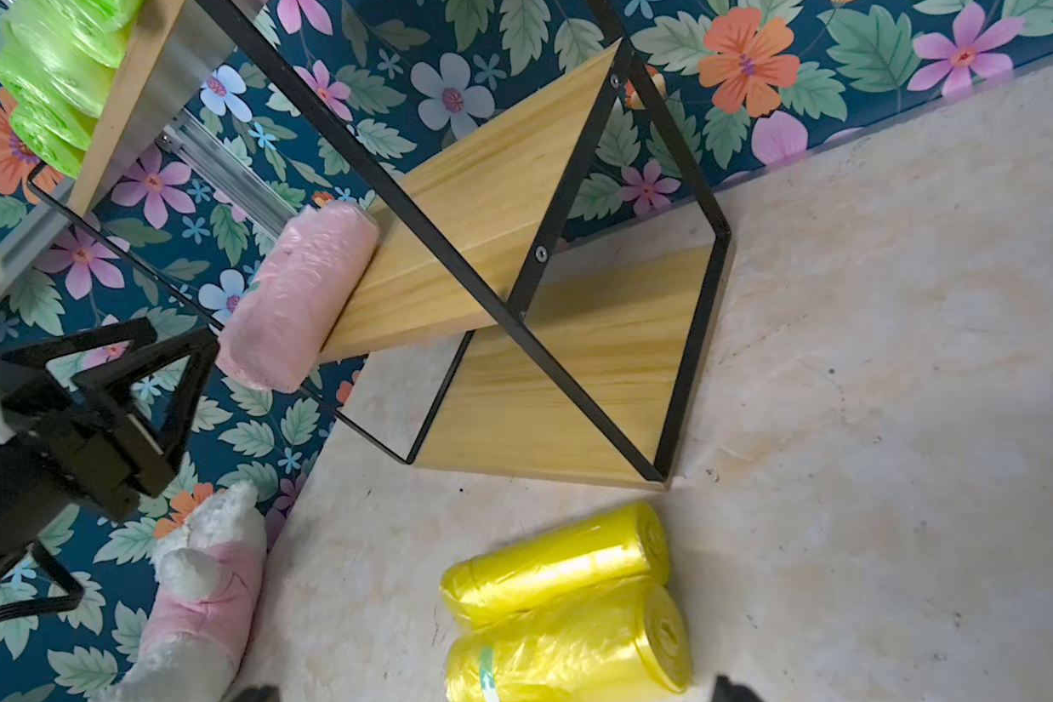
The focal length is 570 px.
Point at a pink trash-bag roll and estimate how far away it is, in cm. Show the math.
Position in the image: (272, 338)
Endpoints: (247, 386), (345, 202)
Apparent size = √((345 − 247)² + (386 − 202)²) = 208 px
Actual size ≈ 15.0 cm
Depth = focal length × actual size ÷ apparent size = 570 × 15.0 ÷ 208 = 41.1 cm
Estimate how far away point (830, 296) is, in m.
0.368
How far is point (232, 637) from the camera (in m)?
0.572
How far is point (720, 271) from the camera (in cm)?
43.2
